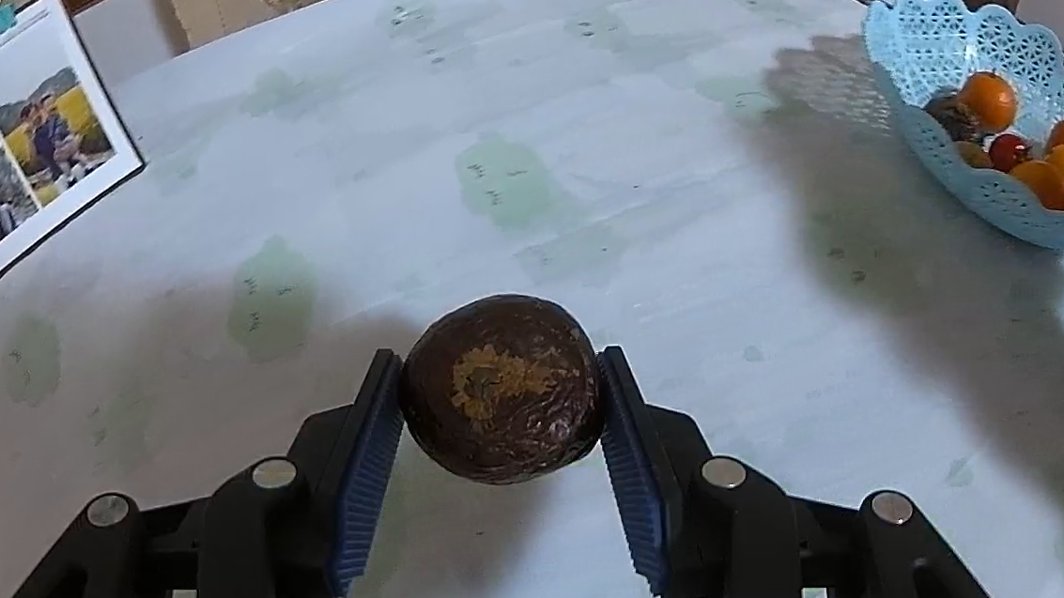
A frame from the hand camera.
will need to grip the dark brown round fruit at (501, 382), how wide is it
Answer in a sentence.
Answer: In reality, the dark brown round fruit at (501, 382) is 38 mm wide.
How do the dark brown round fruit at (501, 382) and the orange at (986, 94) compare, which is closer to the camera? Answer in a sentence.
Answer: Of the dark brown round fruit at (501, 382) and the orange at (986, 94), the lower depth value goes to the dark brown round fruit.
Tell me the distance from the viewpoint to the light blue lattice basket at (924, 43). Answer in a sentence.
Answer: The range from the camera to the light blue lattice basket at (924, 43) is 278 mm.
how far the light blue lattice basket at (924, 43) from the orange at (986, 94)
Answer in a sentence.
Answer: The real-world distance between the light blue lattice basket at (924, 43) and the orange at (986, 94) is approximately 58 mm.
